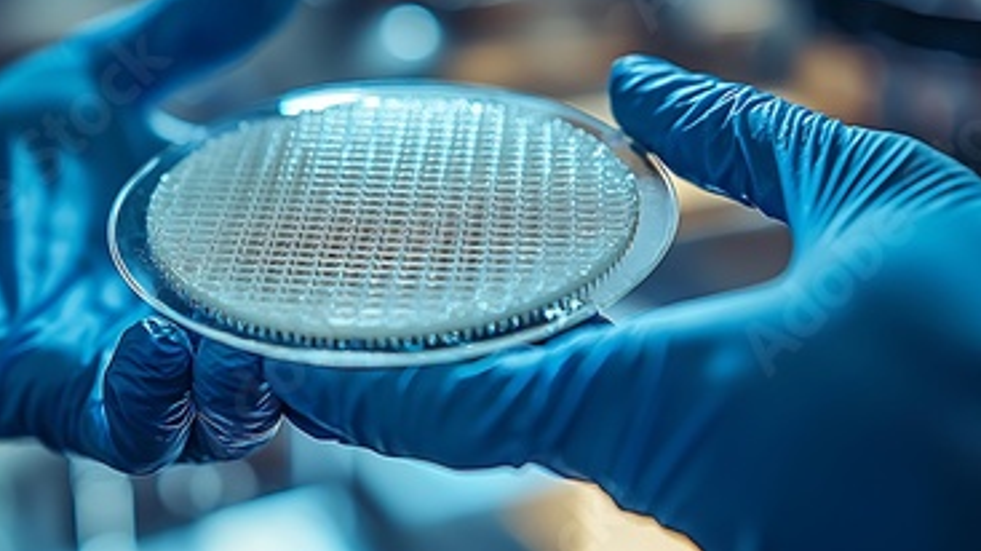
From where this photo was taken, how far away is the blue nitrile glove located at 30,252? 18.0 in
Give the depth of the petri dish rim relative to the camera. 13.8 in
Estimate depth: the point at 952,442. 13.7 in
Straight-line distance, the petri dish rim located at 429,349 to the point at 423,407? 0.9 in
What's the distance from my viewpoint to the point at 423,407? 14.6 in
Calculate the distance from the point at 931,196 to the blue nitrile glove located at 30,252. 7.3 in
